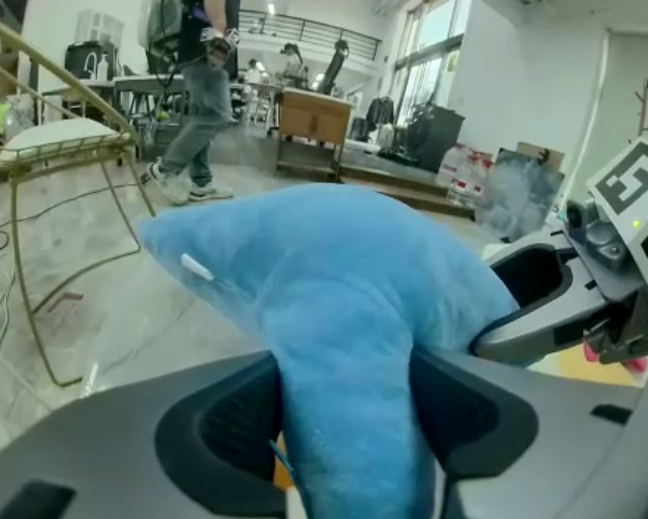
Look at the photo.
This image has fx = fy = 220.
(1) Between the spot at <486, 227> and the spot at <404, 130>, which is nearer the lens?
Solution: spot at <486, 227>
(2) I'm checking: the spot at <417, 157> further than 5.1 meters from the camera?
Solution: no
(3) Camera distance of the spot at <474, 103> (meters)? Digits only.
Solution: 2.56
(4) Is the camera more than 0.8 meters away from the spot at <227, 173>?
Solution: yes
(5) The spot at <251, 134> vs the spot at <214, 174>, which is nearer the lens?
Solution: spot at <214, 174>
